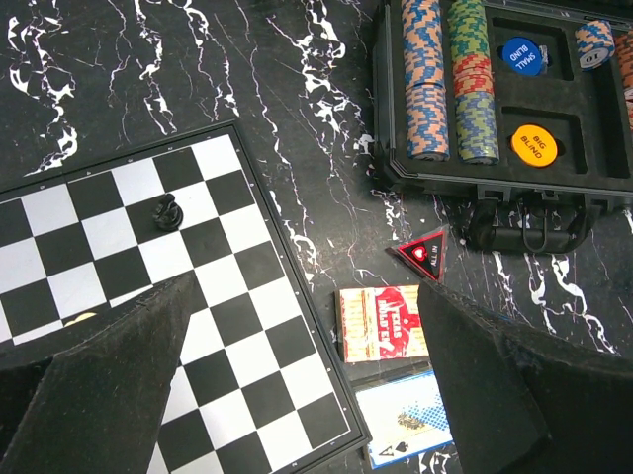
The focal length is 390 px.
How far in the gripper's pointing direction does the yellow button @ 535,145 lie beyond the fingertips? Approx. 0.25 metres.
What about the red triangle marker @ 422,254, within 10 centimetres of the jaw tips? no
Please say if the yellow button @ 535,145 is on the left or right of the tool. Right for the yellow button @ 535,145.
